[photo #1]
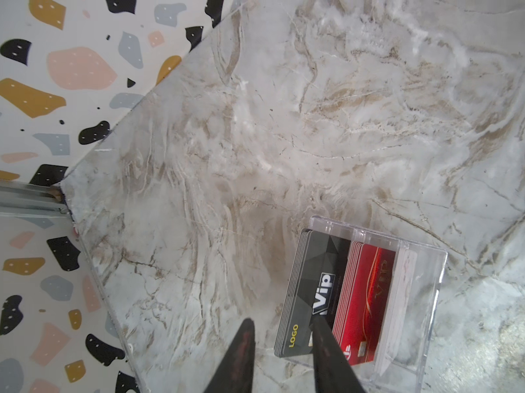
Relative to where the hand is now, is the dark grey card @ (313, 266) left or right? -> right
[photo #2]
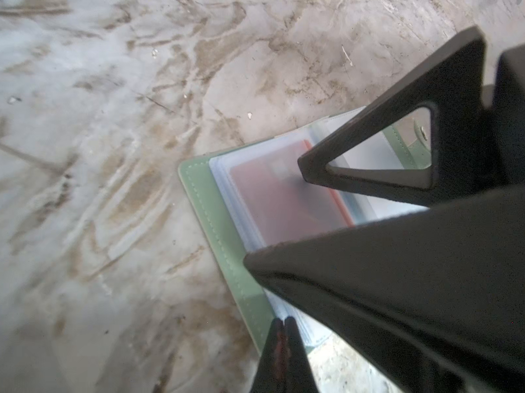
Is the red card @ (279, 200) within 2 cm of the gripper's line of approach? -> no
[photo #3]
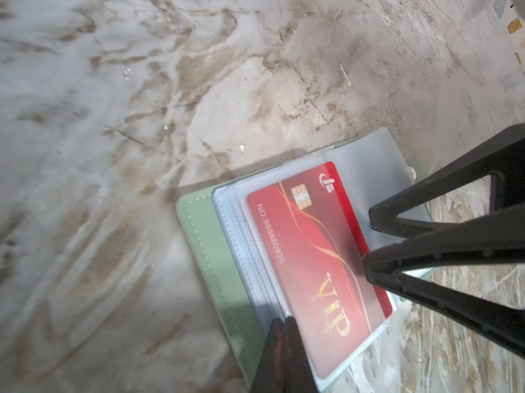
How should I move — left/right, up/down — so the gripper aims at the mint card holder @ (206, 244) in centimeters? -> 3.1 cm to the left / 3.3 cm up
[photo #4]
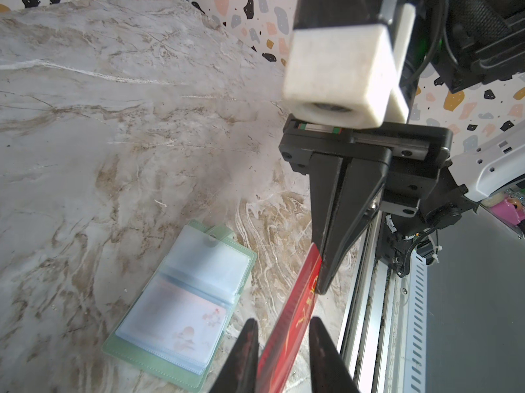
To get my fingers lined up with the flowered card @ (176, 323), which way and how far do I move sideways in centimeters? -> 11.3 cm to the left
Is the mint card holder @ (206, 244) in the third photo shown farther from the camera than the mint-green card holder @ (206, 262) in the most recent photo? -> no
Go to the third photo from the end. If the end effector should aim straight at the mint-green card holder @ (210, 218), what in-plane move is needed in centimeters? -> 3.4 cm to the left / 3.4 cm up
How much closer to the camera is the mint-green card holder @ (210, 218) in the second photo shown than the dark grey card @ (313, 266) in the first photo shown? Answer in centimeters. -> 5.2 cm
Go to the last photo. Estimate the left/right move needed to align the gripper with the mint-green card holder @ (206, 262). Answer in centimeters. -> 9.3 cm to the left
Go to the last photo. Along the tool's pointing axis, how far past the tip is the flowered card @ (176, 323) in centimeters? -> about 10.3 cm
